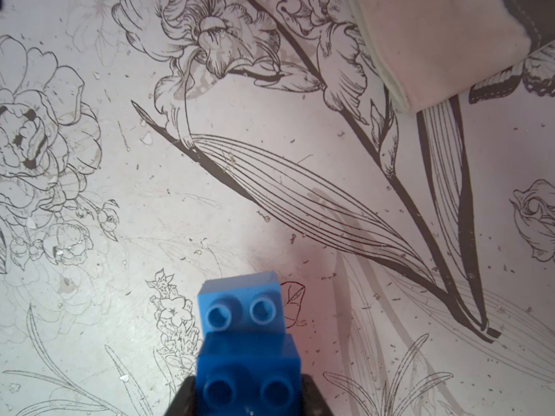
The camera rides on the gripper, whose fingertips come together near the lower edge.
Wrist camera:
- TCP lateral offset to the square blue lego at pixel (238, 302): left by 4 mm
- TCP to the square blue lego at pixel (238, 302) along tool axis: 18 mm
- Up/down (gripper camera) from the gripper axis to the square blue lego at pixel (238, 302): up
